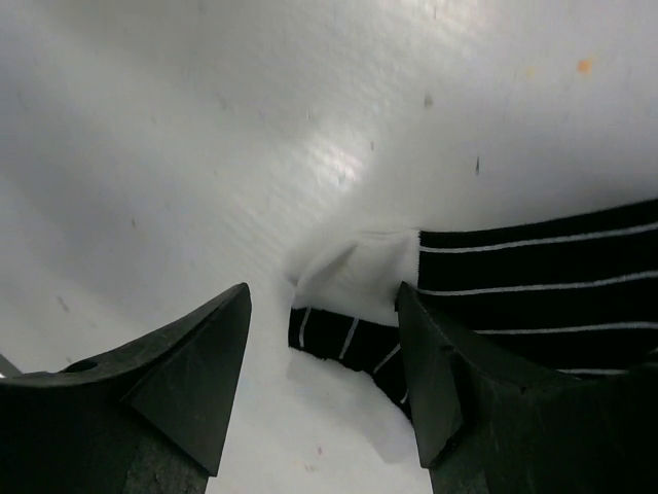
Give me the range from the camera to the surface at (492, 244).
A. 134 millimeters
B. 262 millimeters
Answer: A
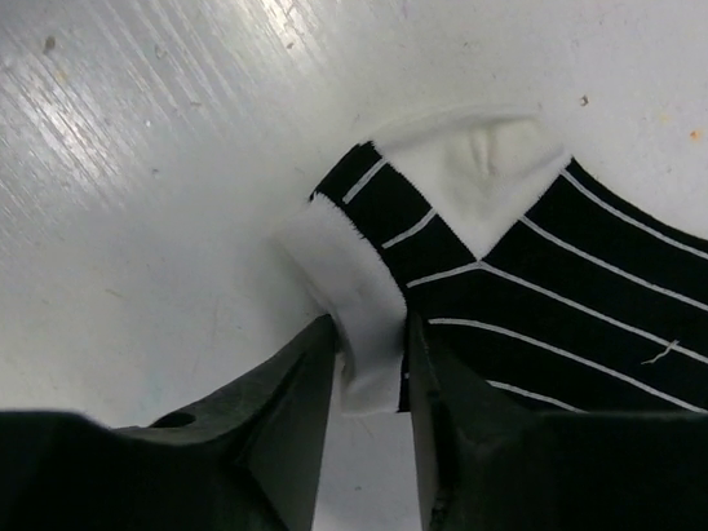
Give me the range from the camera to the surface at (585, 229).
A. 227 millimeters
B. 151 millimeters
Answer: B
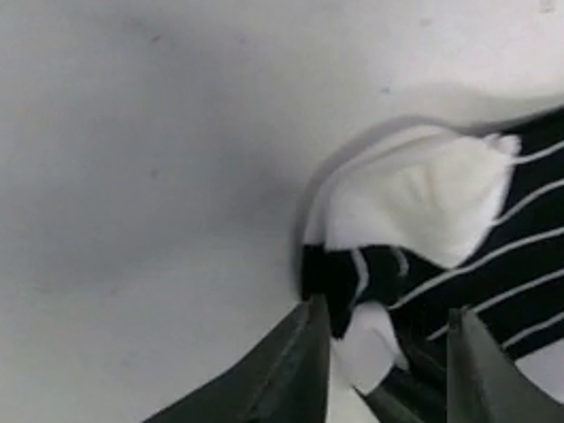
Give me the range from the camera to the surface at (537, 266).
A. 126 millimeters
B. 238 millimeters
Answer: B
